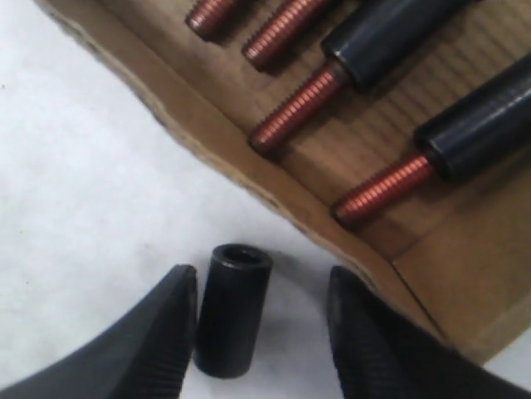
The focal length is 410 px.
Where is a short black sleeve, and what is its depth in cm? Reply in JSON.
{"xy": [231, 308], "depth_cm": 11.4}
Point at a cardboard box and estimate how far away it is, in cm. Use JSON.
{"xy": [250, 187], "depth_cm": 9.0}
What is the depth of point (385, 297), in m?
0.095
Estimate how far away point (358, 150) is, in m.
0.119
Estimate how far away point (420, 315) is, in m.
0.096
